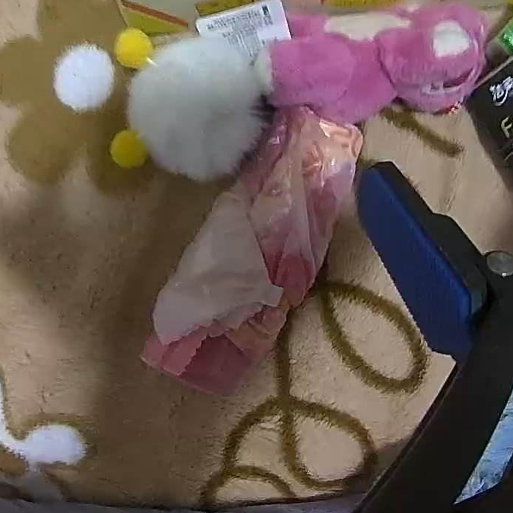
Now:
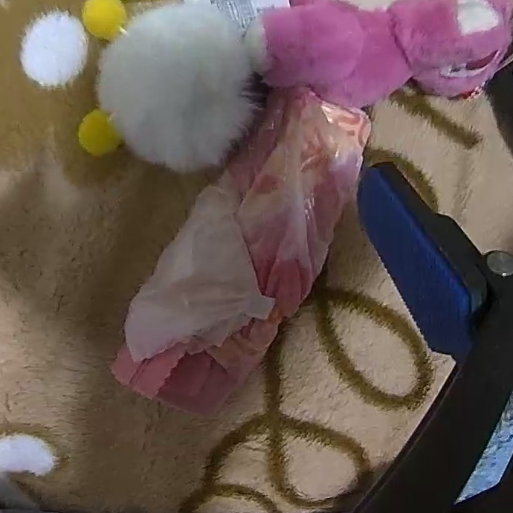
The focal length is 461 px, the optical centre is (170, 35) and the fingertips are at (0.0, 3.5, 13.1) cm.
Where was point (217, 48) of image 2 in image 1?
[230, 75]
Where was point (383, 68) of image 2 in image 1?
[370, 89]
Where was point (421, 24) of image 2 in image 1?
[402, 50]
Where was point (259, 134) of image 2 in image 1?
[266, 147]
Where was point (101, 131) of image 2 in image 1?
[130, 147]
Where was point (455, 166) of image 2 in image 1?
[440, 173]
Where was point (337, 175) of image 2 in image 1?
[333, 180]
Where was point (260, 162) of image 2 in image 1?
[267, 170]
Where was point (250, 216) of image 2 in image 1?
[260, 216]
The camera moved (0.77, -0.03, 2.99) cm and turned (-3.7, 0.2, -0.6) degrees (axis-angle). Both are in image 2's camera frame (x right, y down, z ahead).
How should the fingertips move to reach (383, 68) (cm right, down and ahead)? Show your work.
Same point in image 1: (370, 89)
Lens distortion: large, but it mostly cancels out here
Without the rotation = (370, 89) rotated by (3.7, -0.2, 0.6) degrees = (367, 61)
Shift in x = 367 - 383 = -16 px
Pixels from centre = 367 - 170 = 197 px
Depth = (focal length * move right - pixels from centre * move ahead) / shift = (461 * 0.77 - 197 * 2.99) / (-16) = (354.97 - 589.03) / (-16) = -234.06 / (-16) = 14.6 cm
Right of the camera: about 7.3 cm
Down from the camera: about 1.1 cm
From the fingertips = (right, down, depth) - fingertips = (7.3, 1.1, 14.6) - (0.0, 3.5, 13.1) = (7.3, -2.4, 1.5) cm
Between the fingers? no
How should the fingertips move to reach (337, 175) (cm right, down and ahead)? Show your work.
Same point in image 1: (333, 180)
Lens distortion: too large to triangulate
Depth by eye: about 15.3 cm
Right of the camera: about 6.0 cm
Down from the camera: about 5.0 cm
From the fingertips = (right, down, depth) - fingertips = (6.0, 5.0, 15.3) - (0.0, 3.5, 13.1) = (6.0, 1.5, 2.2) cm
Between the fingers? no
